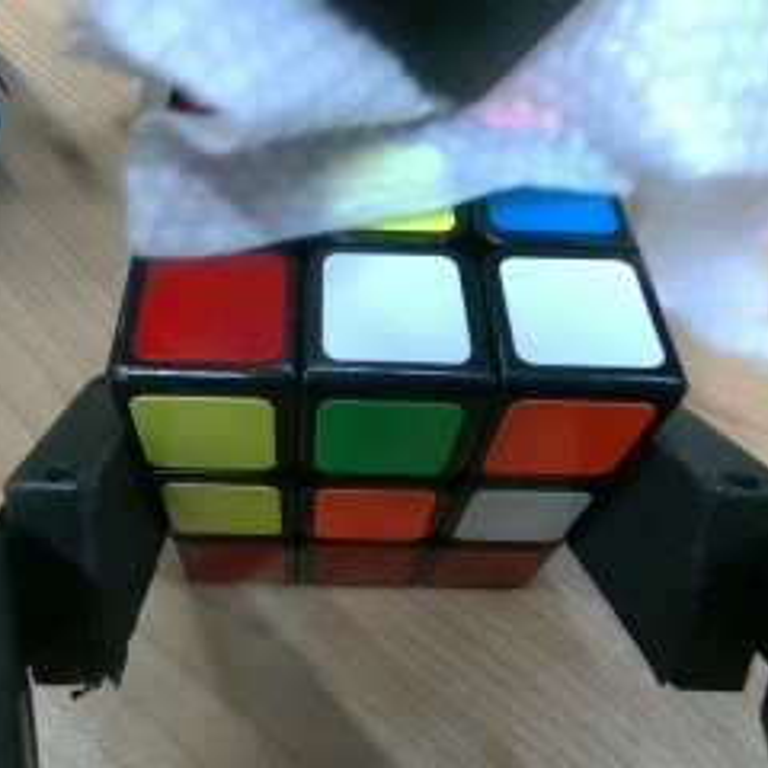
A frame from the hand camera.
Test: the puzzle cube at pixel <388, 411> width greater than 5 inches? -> no
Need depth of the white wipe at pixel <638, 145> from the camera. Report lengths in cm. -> 8 centimetres
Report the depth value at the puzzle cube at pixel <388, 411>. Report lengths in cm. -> 7 centimetres
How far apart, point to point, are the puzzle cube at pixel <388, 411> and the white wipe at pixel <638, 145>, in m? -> 0.04 metres
